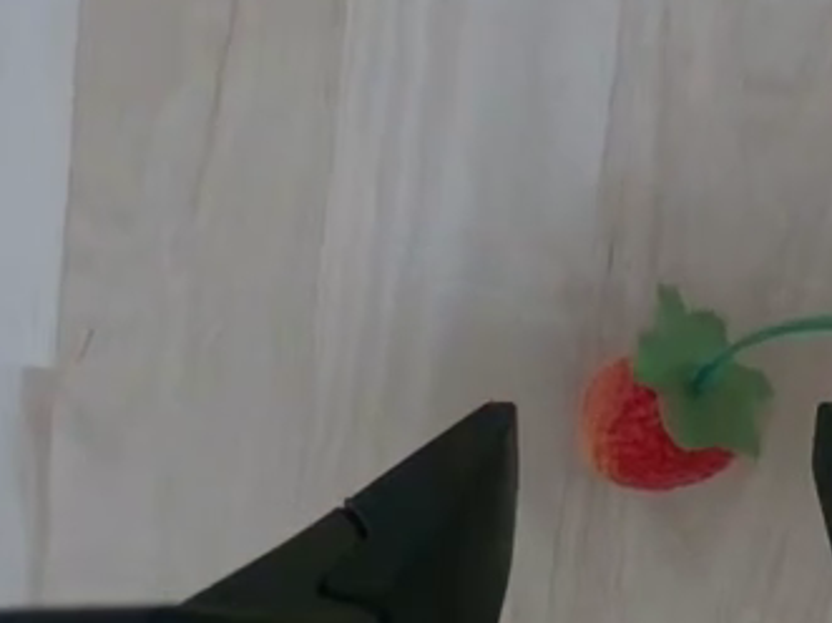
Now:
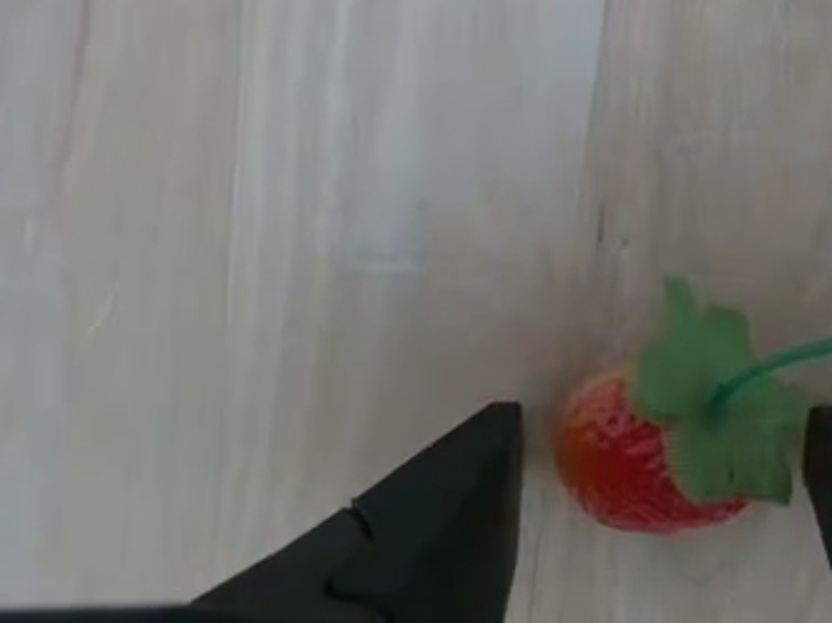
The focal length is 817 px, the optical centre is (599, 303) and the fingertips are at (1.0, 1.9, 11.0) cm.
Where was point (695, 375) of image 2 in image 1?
[683, 358]
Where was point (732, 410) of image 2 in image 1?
[713, 385]
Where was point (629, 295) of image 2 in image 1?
[632, 305]
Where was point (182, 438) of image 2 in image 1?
[273, 429]
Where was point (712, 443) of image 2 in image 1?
[696, 405]
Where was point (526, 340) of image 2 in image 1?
[552, 341]
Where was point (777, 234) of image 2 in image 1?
[747, 257]
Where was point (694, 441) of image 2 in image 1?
[682, 403]
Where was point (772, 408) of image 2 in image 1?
[746, 382]
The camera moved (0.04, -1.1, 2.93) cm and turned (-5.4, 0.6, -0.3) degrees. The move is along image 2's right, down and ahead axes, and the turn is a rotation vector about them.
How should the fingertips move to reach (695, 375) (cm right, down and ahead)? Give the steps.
Match in image 1: (683, 358)
Lens distortion: small
Corrected for the turn = (683, 358) rotated by (5.4, -0.6, 0.3) degrees = (674, 281)
Parallax in y = 281 - 375 = -94 px
Pixels from centre = 281 - 303 = -22 px
Depth = (focal length * move down - pixels from centre * move ahead) / parallax = (817 * (-1.1) - (-22) * 2.93) / (-94) = (-898.7 - (-64.46)) / (-94) = -834.24 / (-94) = 8.9 cm
Right of the camera = (x - centre x) * depth / focal length = (695 - 599) * 8.9 / 817 = 1.0 cm
Down from the camera = (y - centre y) * depth / focal length = (375 - 303) * 8.9 / 817 = 0.8 cm
Offset = (right, down, depth) - fingertips = (1.0, 0.8, 8.9) - (1.0, 1.9, 11.0) = (0.0, -1.1, -2.1) cm
Would closing now pinch that exact spot? maybe
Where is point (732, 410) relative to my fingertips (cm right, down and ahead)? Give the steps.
Match in image 1: (713, 385)
Lens distortion: small
Corrected for the turn = (713, 385) rotated by (5.4, -0.6, 0.3) degrees = (704, 308)
Parallax in y = 308 - 410 = -102 px
Pixels from centre = 308 - 303 = 5 px
Depth = (focal length * move down - pixels from centre * move ahead) / parallax = (817 * (-1.1) - 5 * 2.93) / (-102) = (-898.7 - 14.65) / (-102) = -913.35 / (-102) = 9.0 cm
Right of the camera = (x - centre x) * depth / focal length = (732 - 599) * 9.0 / 817 = 1.5 cm
Down from the camera = (y - centre y) * depth / focal length = (410 - 303) * 9.0 / 817 = 1.2 cm
Offset = (right, down, depth) - fingertips = (1.5, 1.2, 9.0) - (1.0, 1.9, 11.0) = (0.5, -0.7, -2.0) cm
Would closing now pinch that exact spot? maybe
